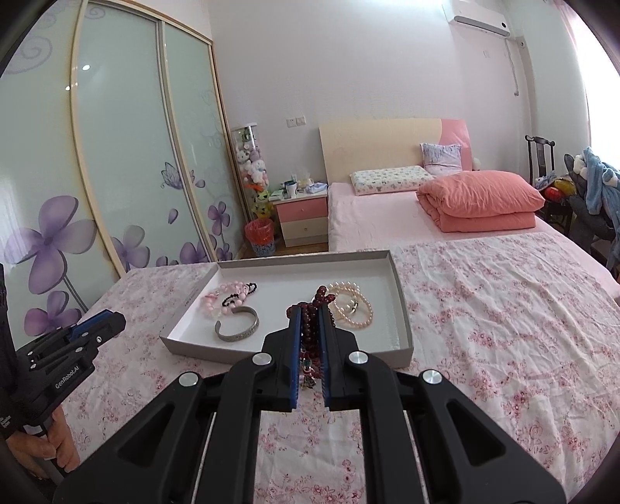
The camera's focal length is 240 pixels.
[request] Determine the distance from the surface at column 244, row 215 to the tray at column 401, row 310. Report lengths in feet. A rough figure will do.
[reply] 8 ft
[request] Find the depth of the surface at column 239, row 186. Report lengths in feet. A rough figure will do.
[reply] 8 ft
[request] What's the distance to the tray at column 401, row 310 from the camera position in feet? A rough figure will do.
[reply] 1 ft
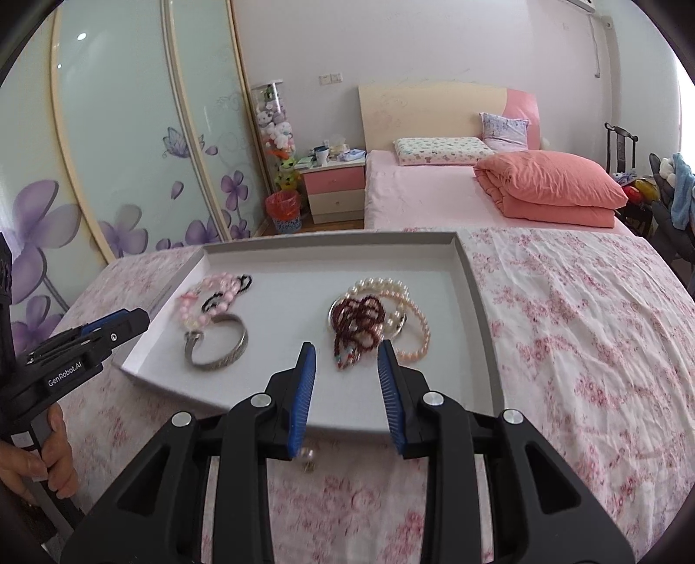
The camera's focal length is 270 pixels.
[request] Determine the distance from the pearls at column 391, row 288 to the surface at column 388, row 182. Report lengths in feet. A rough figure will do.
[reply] 4 ft
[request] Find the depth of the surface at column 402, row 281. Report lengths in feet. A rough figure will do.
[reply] 1 ft
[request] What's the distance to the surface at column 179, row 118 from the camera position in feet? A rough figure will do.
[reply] 3 ft
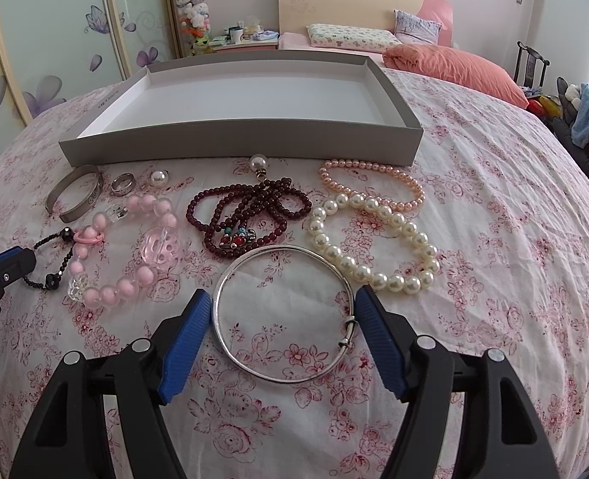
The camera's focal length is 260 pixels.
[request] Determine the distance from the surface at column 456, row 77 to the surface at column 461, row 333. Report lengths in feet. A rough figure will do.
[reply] 4 ft
